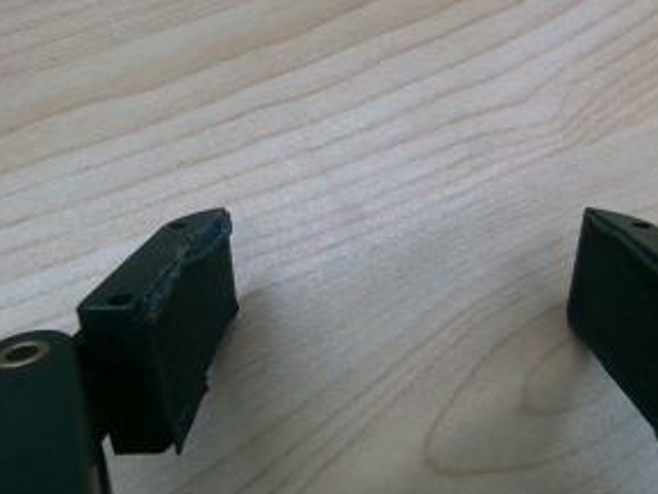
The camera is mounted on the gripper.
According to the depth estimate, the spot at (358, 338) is 10.4 centimeters from the camera.
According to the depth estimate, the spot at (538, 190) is 11.7 centimeters from the camera.
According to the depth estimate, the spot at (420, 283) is 10.9 centimeters from the camera.
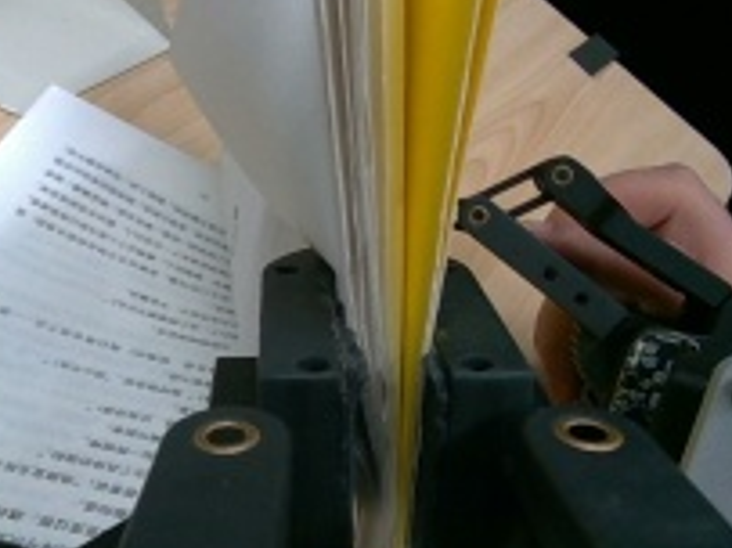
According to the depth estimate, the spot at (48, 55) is 29.5 centimeters from the camera.
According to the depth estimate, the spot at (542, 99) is 44.7 centimeters from the camera.
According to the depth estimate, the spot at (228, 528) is 6.2 centimeters from the camera.
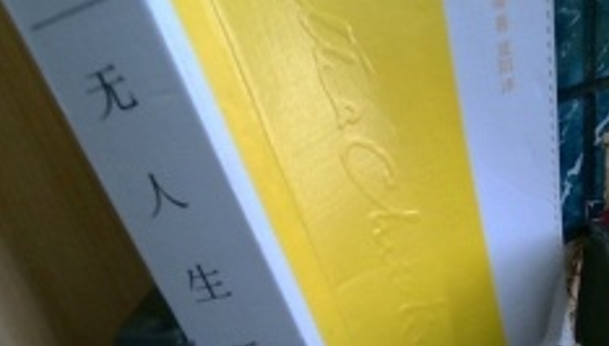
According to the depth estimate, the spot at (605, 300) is 8.6 centimeters from the camera.
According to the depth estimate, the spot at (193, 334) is 7.0 centimeters from the camera.
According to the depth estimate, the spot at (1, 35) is 13.0 centimeters from the camera.
